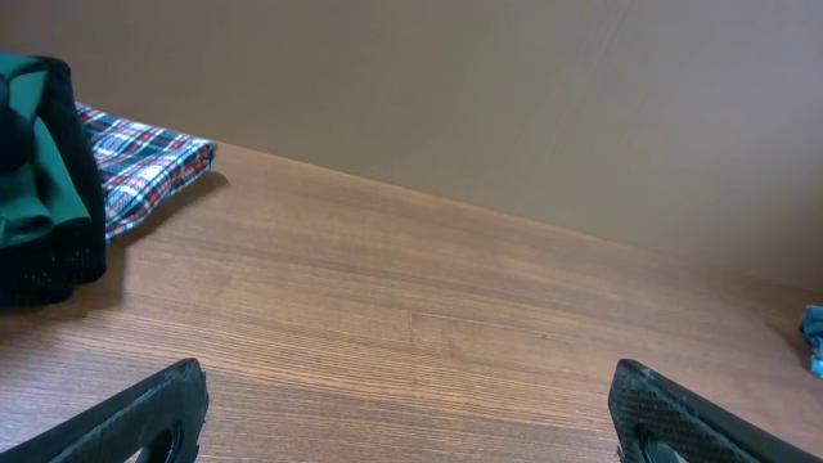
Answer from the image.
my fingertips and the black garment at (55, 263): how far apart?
Roughly 286 millimetres
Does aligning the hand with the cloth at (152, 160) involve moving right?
No
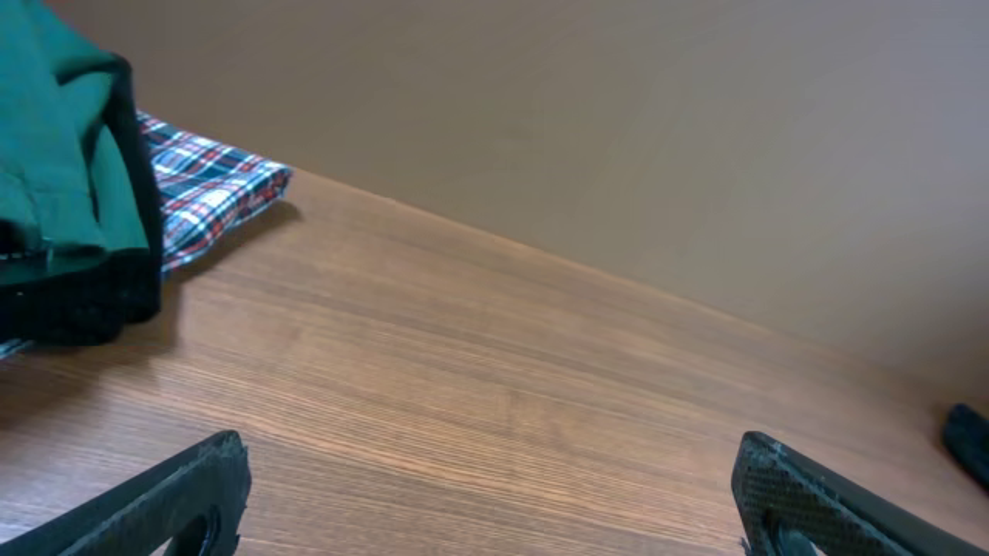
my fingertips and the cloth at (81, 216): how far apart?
Roughly 274 millimetres
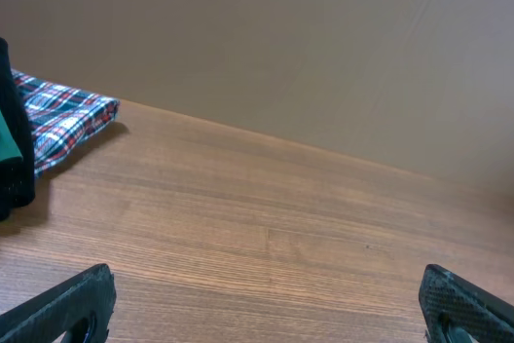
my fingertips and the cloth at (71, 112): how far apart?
Roughly 422 millimetres
